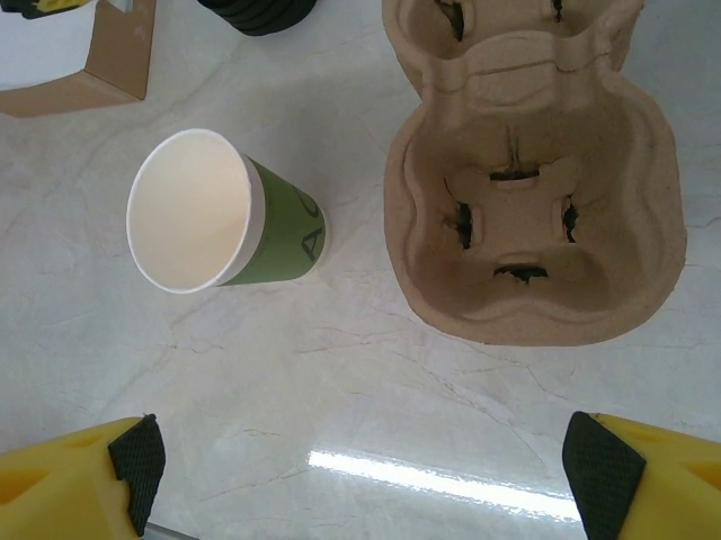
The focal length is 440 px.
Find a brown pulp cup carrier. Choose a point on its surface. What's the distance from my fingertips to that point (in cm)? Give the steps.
Where the fingertips would meet: pixel (362, 438), depth: about 9.3 cm
Brown pulp cup carrier: pixel (530, 225), depth: about 20.6 cm
Ahead = object depth - fingertip depth = 20.6 - 9.3 = 11.3 cm
Right of the fingertips: about 8.0 cm
Down from the fingertips: about -5.7 cm
Straight-line distance = sqrt(ahead^2 + right^2 + down^2) = sqrt(11.3^2 + 8.0^2 + (-5.7)^2) = 15.0 cm
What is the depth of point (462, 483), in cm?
27.0
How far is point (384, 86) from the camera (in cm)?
30.8
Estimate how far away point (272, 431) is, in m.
0.329
